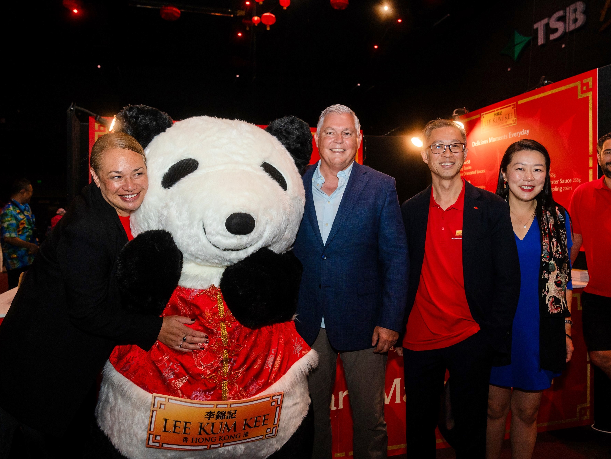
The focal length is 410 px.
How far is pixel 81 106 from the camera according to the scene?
11792 mm

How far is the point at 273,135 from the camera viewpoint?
1514mm

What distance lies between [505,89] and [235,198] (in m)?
6.73

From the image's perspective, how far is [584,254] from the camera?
3.35 metres

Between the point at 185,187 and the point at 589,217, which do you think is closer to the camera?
the point at 185,187

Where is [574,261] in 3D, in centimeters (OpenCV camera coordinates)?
(204, 24, 303)

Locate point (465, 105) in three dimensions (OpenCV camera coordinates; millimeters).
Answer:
(3045, -2348, 7677)

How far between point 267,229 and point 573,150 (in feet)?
11.7

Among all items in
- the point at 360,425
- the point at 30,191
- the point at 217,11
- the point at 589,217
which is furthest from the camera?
the point at 217,11

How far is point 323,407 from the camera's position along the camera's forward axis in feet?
5.91

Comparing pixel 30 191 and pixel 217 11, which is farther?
pixel 217 11

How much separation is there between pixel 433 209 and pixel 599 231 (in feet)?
4.82

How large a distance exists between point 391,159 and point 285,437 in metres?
5.29

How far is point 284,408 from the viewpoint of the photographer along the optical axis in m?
1.24

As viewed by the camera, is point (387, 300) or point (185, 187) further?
point (387, 300)

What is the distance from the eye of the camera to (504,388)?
1.93 metres

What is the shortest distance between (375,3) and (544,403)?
7.39m

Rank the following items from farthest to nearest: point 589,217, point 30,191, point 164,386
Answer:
point 30,191 → point 589,217 → point 164,386

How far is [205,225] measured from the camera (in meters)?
1.14

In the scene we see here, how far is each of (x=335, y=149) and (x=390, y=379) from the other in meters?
1.42

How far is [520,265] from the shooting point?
6.16 feet

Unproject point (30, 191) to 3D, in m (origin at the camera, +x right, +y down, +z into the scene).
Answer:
(-3.40, -0.47, 5.14)

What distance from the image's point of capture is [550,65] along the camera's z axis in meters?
5.41
